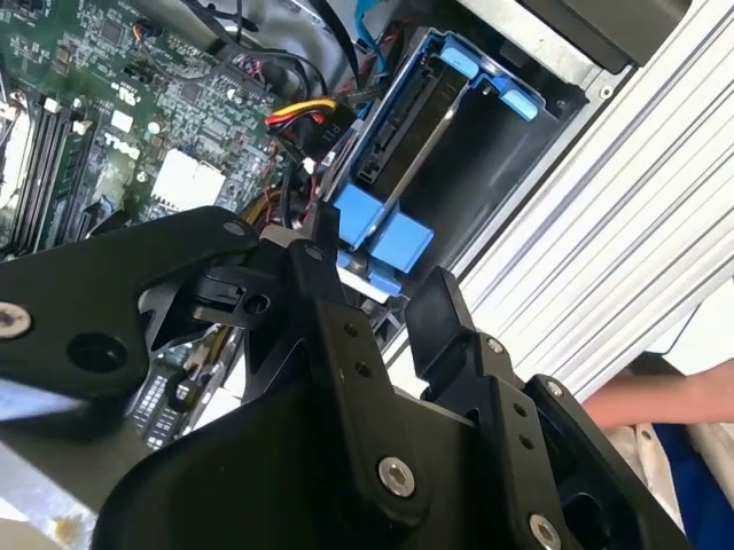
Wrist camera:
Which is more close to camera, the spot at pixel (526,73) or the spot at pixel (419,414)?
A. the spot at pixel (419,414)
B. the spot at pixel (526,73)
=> A
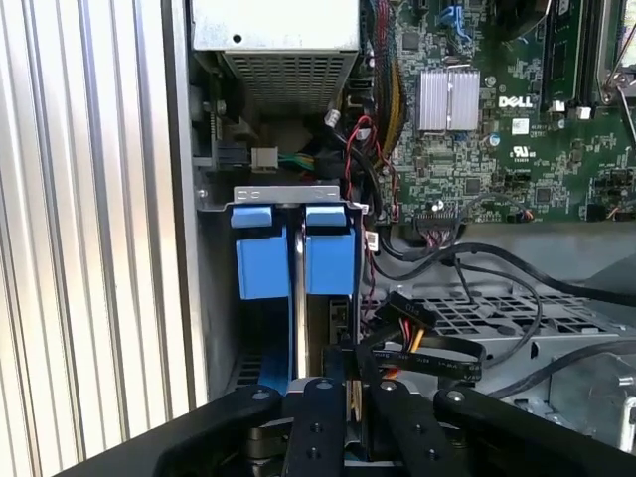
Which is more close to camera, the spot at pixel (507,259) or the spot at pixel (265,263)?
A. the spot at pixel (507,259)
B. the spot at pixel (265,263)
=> B
